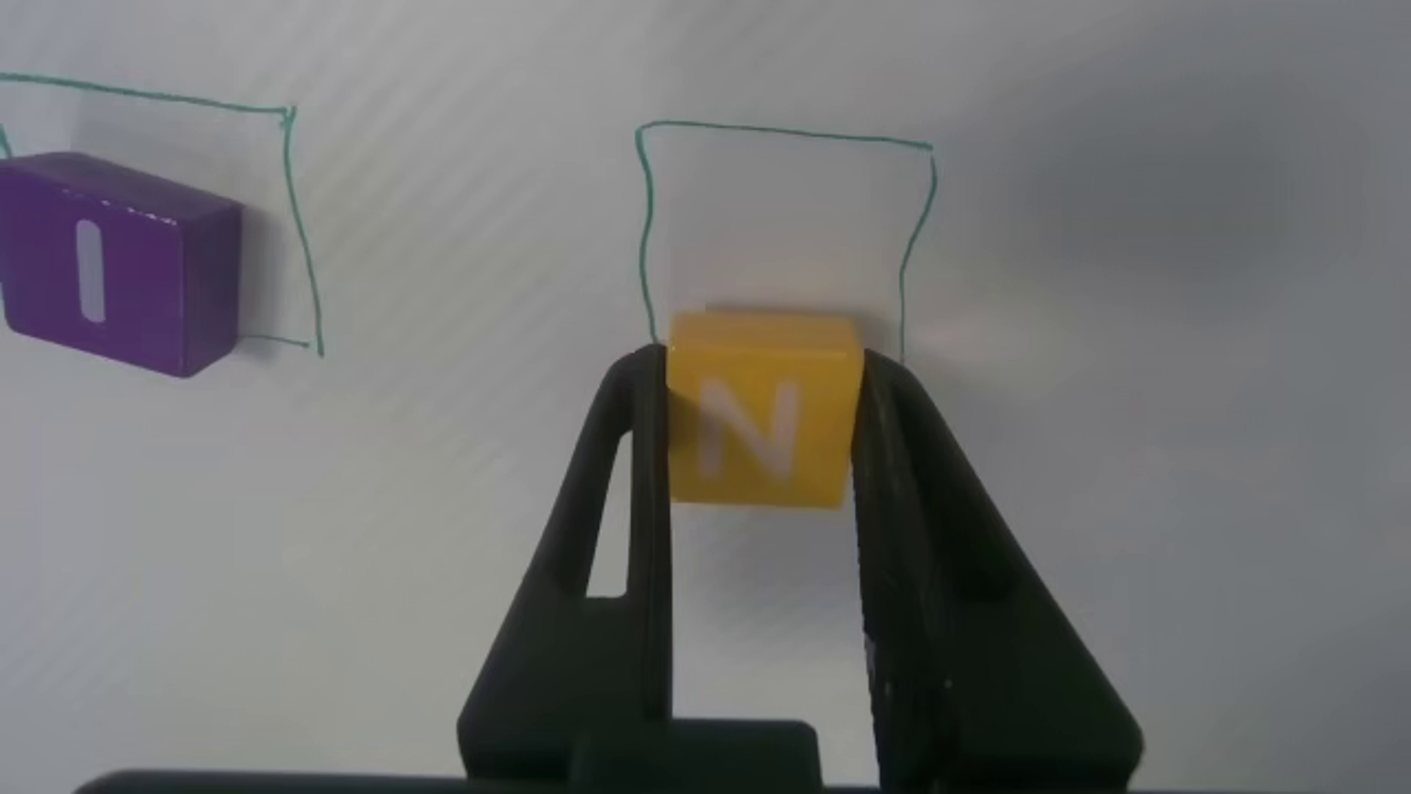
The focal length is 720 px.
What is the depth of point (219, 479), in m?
0.149
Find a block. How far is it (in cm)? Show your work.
Location: (120, 241)
Endpoints: (91, 350), (140, 172)
Apparent size = sqrt((140 - 91)^2 + (350 - 172)^2) = 185 px
Actual size ≈ 3.1 cm
Distance = focal length * actual size / apparent size = 720 * 3.1 / 185 = 12.1 cm
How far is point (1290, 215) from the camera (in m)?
0.122
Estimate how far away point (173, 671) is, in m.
0.173
